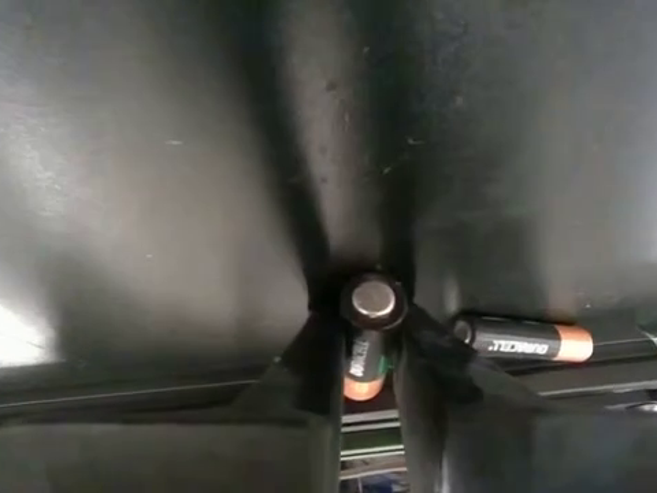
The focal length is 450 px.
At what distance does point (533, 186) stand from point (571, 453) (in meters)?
0.054

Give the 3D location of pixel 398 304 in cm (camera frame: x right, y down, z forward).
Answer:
(1.4, 1.2, 9.2)

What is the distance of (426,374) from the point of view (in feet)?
0.246

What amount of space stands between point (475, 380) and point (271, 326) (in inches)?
2.28

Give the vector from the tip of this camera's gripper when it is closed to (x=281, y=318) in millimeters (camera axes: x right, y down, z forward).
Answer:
(-18, -1, 1)

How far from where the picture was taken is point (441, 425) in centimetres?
6.9

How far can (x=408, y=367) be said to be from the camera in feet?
0.279

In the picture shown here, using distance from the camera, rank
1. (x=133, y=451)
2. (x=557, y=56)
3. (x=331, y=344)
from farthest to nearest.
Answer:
(x=331, y=344) > (x=557, y=56) > (x=133, y=451)

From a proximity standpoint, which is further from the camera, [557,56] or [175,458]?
[557,56]

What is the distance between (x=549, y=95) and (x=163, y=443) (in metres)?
0.069

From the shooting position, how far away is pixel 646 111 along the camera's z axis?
0.237ft

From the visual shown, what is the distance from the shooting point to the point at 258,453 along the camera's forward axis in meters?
0.038

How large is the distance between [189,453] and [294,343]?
0.047m

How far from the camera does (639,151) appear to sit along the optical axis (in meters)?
0.079

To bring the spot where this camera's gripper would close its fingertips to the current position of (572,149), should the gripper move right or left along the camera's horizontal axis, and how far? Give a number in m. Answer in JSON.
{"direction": "right", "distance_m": 0.036}

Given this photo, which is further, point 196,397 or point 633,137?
point 196,397

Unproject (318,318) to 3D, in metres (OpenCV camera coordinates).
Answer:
(-0.002, 0.015, 0.095)

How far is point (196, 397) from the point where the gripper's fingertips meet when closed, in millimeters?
48

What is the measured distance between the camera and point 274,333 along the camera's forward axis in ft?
0.381

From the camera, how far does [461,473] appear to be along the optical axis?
6.3cm

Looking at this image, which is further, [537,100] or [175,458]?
[537,100]

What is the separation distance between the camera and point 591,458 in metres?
0.038

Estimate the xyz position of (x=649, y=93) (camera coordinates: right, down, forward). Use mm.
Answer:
(49, -23, 69)

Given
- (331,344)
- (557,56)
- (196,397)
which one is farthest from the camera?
(196,397)

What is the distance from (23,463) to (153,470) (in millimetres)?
11

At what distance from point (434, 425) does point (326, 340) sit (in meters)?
0.024
